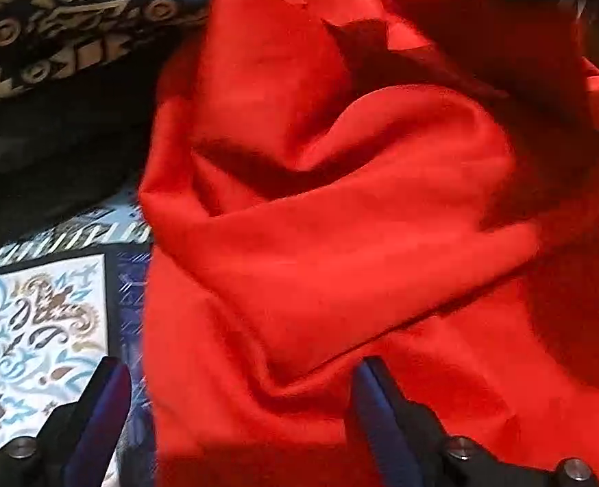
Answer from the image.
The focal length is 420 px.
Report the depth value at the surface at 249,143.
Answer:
15 cm.
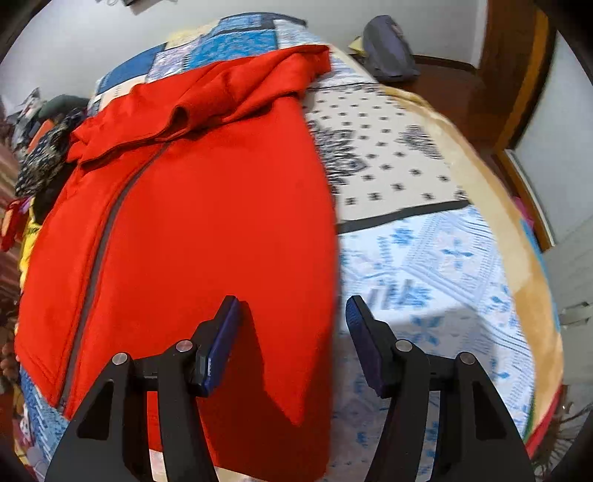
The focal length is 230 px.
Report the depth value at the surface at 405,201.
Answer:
13 cm.
